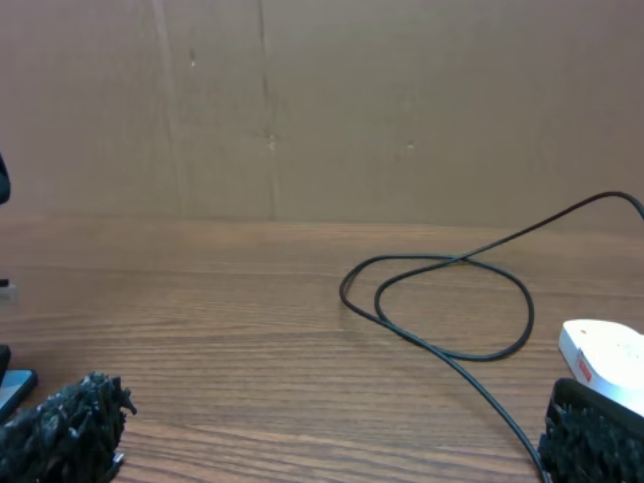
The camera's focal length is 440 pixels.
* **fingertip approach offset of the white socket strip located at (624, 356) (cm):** 16
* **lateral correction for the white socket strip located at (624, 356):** right
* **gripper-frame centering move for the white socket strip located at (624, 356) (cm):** 19 to the right, 12 down
